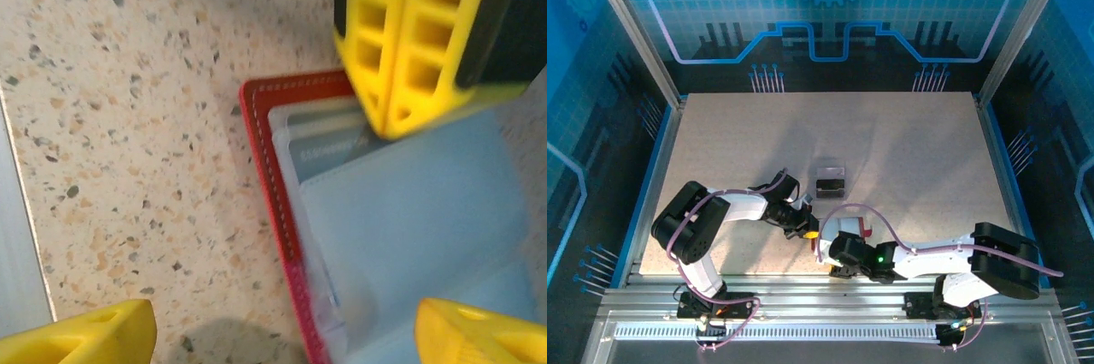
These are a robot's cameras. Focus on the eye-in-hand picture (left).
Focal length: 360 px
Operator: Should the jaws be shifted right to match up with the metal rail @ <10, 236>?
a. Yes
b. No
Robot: b.
